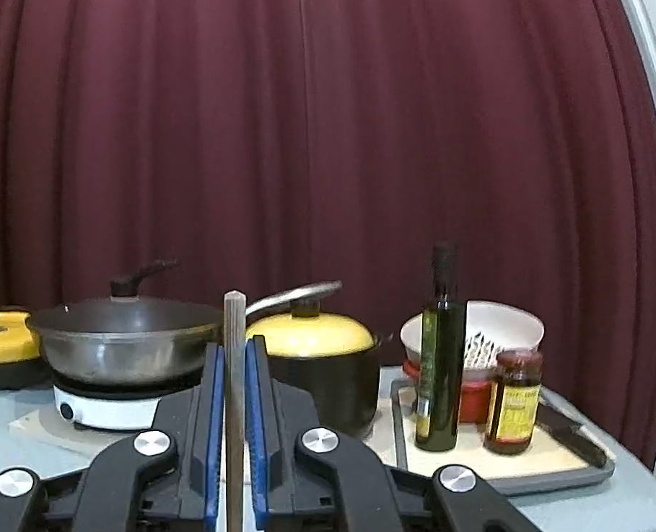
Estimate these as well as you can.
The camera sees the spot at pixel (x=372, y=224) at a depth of 0.91 metres.
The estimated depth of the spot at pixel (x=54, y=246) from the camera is 1.00 metres.
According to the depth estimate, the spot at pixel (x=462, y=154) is 0.89 metres from the camera.
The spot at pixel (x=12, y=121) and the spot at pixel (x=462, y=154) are 1.15 metres apart.
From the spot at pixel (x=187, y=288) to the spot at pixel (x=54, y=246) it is 0.40 metres.
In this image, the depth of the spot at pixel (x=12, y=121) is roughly 0.93 metres.
